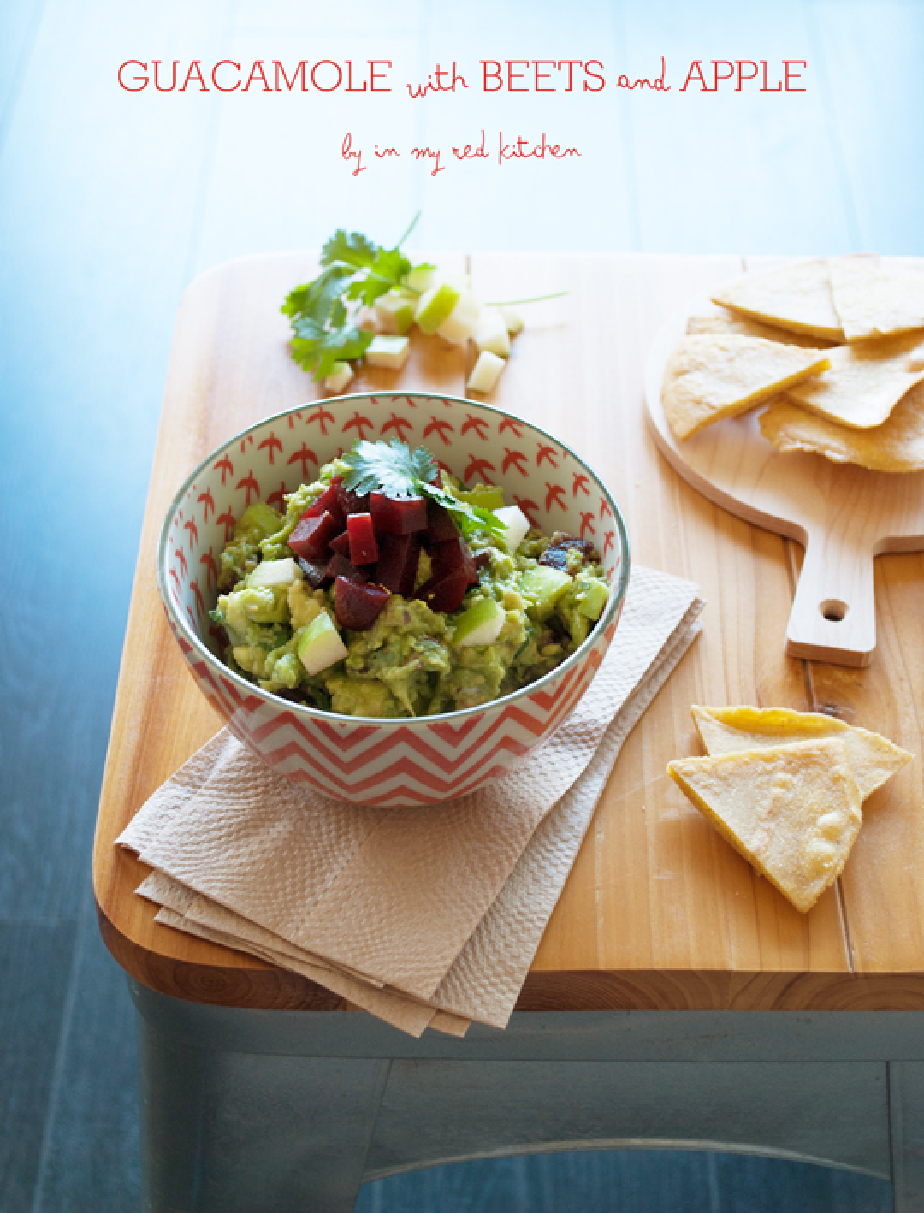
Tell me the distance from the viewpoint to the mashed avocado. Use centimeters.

52.6 centimeters

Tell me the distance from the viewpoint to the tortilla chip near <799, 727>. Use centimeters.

59.2 centimeters

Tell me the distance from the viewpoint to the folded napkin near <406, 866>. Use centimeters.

55.0 centimeters

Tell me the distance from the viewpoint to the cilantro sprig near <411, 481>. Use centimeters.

54.2 centimeters

